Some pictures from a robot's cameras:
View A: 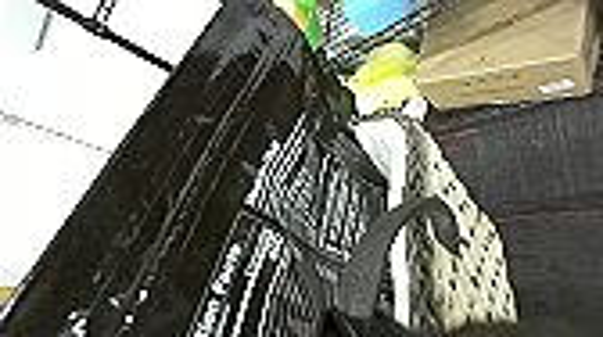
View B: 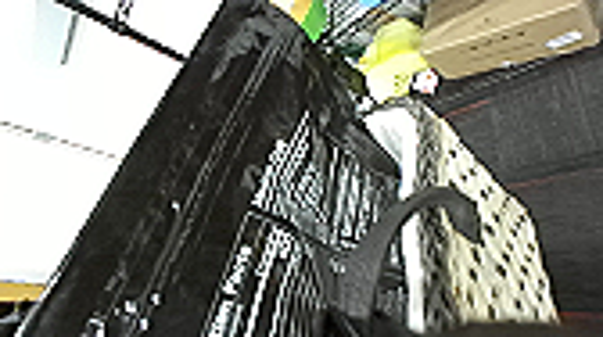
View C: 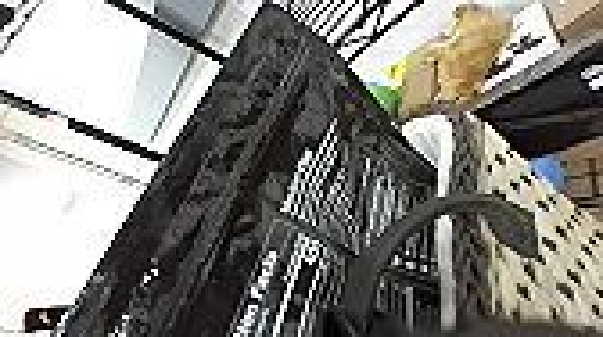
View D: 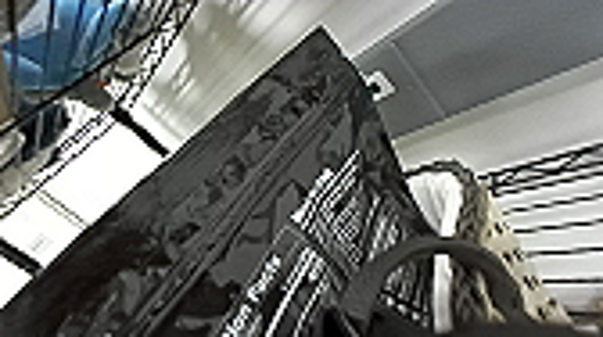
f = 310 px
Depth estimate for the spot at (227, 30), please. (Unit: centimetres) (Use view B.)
18.7 centimeters
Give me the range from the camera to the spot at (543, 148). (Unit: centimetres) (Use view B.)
70.8 centimeters
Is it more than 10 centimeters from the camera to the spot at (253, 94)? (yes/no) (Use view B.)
yes
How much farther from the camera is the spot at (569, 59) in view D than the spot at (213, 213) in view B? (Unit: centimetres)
13.4 centimeters
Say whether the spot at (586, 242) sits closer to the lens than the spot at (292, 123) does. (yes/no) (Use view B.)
no
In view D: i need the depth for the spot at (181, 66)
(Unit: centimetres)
59.2 centimeters
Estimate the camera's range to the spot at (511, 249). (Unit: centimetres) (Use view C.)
17.7 centimeters
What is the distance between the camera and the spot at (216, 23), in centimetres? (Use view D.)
48.7 centimeters
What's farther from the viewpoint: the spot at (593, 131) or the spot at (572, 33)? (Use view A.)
the spot at (593, 131)
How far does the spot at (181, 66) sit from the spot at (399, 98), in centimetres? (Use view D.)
41.3 centimeters
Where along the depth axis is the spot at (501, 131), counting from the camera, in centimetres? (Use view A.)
79.4 centimeters
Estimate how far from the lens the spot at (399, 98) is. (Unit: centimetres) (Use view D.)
39.7 centimeters
